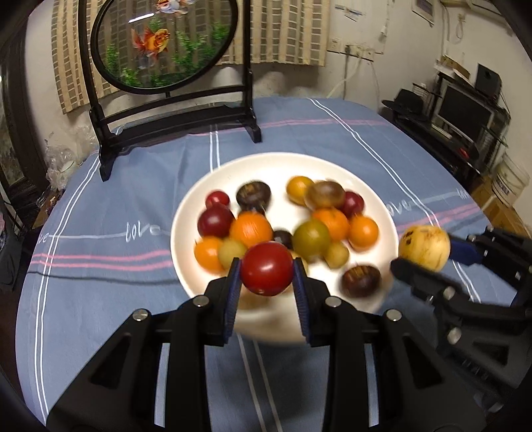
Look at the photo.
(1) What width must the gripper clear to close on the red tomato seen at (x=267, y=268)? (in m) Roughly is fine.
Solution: about 0.03 m
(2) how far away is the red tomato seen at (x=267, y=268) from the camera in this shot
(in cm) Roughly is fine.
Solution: about 10 cm
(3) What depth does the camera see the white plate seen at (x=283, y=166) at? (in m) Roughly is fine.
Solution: about 0.30 m
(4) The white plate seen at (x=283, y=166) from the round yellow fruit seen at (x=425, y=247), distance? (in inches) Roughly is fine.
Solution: about 9 in
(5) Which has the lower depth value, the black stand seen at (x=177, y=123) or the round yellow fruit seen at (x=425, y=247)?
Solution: the round yellow fruit
